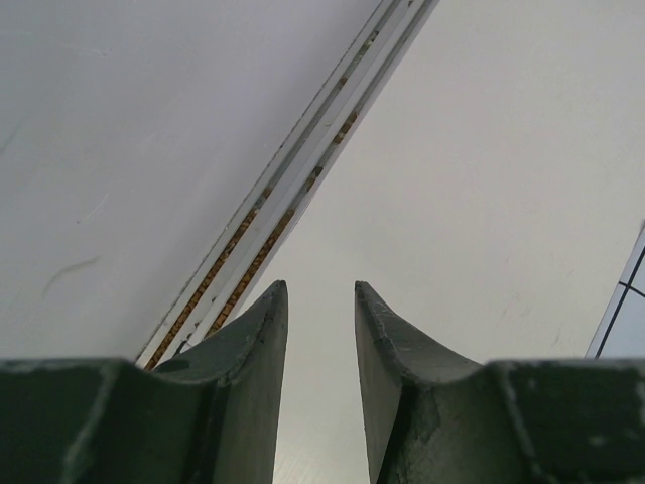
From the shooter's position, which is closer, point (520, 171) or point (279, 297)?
point (279, 297)

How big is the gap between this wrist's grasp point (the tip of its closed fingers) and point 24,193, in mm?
144

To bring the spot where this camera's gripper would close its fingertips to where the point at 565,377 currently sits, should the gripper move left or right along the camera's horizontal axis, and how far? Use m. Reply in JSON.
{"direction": "right", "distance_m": 0.023}

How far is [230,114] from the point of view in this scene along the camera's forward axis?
0.30 metres

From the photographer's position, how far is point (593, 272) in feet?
1.13

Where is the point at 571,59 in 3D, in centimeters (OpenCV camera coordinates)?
(25.0, -18.6, 39.4)

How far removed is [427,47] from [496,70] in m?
0.07

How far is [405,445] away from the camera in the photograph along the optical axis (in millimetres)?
63

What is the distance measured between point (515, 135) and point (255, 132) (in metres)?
0.25

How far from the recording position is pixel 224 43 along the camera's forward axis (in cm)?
24.7

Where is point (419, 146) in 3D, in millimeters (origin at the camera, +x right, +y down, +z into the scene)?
(90, -92, 374)

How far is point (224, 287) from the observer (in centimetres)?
36.9

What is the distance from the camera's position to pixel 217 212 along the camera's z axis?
0.38 meters

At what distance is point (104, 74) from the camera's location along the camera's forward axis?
0.593 feet

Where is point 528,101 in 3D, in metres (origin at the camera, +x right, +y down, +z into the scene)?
(0.201, -0.140, 0.384)

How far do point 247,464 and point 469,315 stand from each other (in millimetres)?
299

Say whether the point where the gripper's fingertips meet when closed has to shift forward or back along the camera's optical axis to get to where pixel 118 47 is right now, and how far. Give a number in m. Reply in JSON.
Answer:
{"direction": "forward", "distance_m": 0.031}

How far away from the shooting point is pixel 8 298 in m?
0.20

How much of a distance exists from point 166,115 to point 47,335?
0.16 meters

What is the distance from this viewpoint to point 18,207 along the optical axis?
0.584ft

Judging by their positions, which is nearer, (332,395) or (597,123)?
(332,395)

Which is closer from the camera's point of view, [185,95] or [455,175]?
[185,95]

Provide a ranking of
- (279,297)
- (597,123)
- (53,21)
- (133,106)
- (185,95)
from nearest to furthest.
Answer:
(279,297) → (53,21) → (133,106) → (185,95) → (597,123)

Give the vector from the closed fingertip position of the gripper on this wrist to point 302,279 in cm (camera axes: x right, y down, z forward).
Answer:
(-1.8, 1.4, 19.8)

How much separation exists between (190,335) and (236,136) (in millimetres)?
196

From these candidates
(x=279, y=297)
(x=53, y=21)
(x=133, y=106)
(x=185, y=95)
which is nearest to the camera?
(x=279, y=297)

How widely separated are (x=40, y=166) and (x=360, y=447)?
291mm
